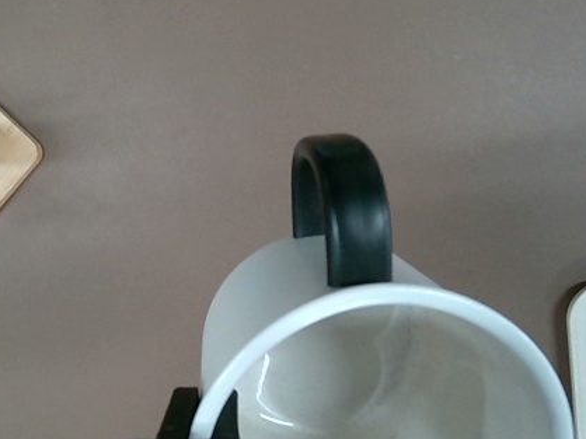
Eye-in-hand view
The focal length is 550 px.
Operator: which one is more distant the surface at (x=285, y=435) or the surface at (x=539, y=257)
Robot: the surface at (x=539, y=257)
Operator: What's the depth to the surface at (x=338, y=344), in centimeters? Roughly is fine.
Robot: about 21 centimetres
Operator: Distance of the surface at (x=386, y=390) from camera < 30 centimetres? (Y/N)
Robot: Y
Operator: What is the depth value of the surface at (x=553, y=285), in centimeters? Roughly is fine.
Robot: about 51 centimetres
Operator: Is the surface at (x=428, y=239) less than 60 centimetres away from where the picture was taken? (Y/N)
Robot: Y
